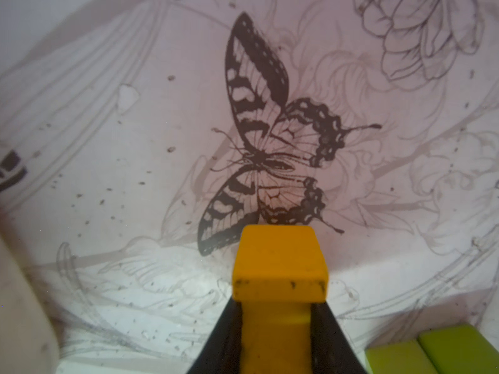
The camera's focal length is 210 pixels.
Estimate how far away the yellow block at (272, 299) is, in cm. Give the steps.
Physical size ≈ 3.2 cm
Edge pixels: (235, 299), (325, 299)
Size in the image = 325 − 235 = 90 px
Depth = focal length × physical size / size in the image = 210 × 3.2 / 90 = 7.5 cm
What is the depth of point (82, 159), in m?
0.085
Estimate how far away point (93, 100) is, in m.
0.079
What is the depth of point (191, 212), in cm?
9.3
